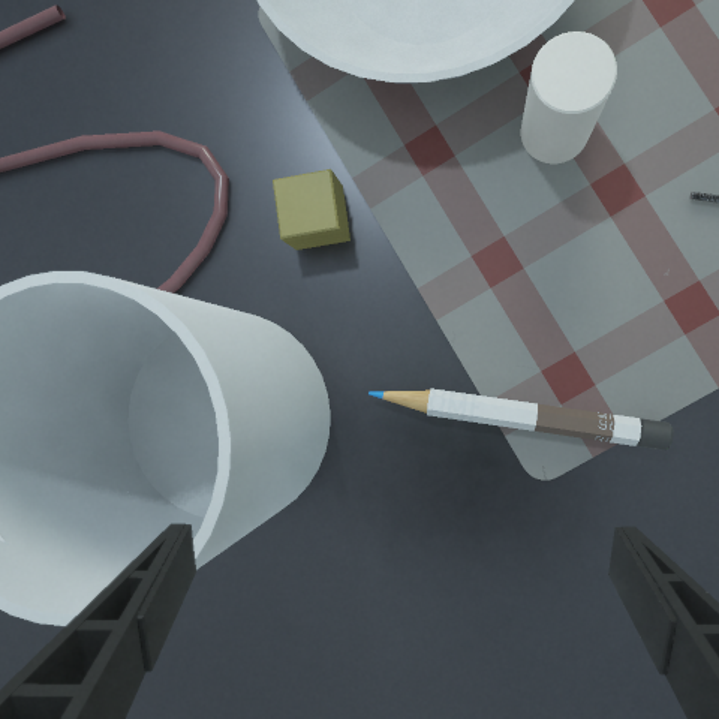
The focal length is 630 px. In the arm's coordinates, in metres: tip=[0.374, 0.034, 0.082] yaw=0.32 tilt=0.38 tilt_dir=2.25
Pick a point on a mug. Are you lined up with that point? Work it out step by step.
Mug: at (101, 436)
Where the gripper would land: (433, 473)
Gap right in the image: about -0.127 m
Gap up in the image: about 0.015 m
Image right, in the arm's axes = (cos(yaw), sin(yaw)) = (cos(0.32), sin(0.32)) = (0.949, 0.315)
Image up, in the arm's axes = (-sin(yaw), cos(yaw)) = (-0.315, 0.949)
Move = gap right * image right + gap up * image up = -0.127 * (0.949, 0.315) + 0.015 * (-0.315, 0.949) = (-0.125, -0.026) m
New position = tip + move = (0.374, 0.034) + (-0.125, -0.026) = (0.249, 0.008) m
Distance to move = sqrt((-0.125)^2 + (-0.026)^2) = 0.128 m
Lined up (within 0.02 m)? 0.128 >= 0.02, so no
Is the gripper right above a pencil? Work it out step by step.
Pencil: at (535, 417)
Where the gripper would land: (433, 473)
Gap right in the image: about 0.038 m
Gap up in the image: about 0.023 m
Image right, in the arm's axes = (cos(yaw), sin(yaw)) = (cos(0.32), sin(0.32)) = (0.949, 0.315)
Image up, in the arm's axes = (-sin(yaw), cos(yaw)) = (-0.315, 0.949)
Move = gap right * image right + gap up * image up = 0.038 * (0.949, 0.315) + 0.023 * (-0.315, 0.949) = (0.029, 0.034) m
New position = tip + move = (0.374, 0.034) + (0.029, 0.034) = (0.403, 0.068) m
Distance to move = sqrt(0.029^2 + 0.034^2) = 0.045 m
Lined up (within 0.02 m)? 0.045 >= 0.02, so no
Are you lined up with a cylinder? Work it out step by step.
Cylinder: at (566, 95)
Where the gripper would land: (433, 473)
Gap right in the image: about 0.045 m
Gap up in the image: about 0.126 m
Image right, in the arm's axes = (cos(yaw), sin(yaw)) = (cos(0.32), sin(0.32)) = (0.949, 0.315)
Image up, in the arm's axes = (-sin(yaw), cos(yaw)) = (-0.315, 0.949)
Move = gap right * image right + gap up * image up = 0.045 * (0.949, 0.315) + 0.126 * (-0.315, 0.949) = (0.003, 0.134) m
New position = tip + move = (0.374, 0.034) + (0.003, 0.134) = (0.377, 0.168) m
Distance to move = sqrt(0.003^2 + 0.134^2) = 0.134 m
Lined up (within 0.02 m)? 0.134 >= 0.02, so no
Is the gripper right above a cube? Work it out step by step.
Cube: at (310, 210)
Where the gripper would land: (433, 473)
Gap right in the image: about -0.045 m
Gap up in the image: about 0.100 m
Image right, in the arm's axes = (cos(yaw), sin(yaw)) = (cos(0.32), sin(0.32)) = (0.949, 0.315)
Image up, in the arm's axes = (-sin(yaw), cos(yaw)) = (-0.315, 0.949)
Move = gap right * image right + gap up * image up = -0.045 * (0.949, 0.315) + 0.100 * (-0.315, 0.949) = (-0.074, 0.081) m
New position = tip + move = (0.374, 0.034) + (-0.074, 0.081) = (0.300, 0.115) m
Distance to move = sqrt((-0.074)^2 + 0.081^2) = 0.110 m
Lined up (within 0.02 m)? 0.110 >= 0.02, so no
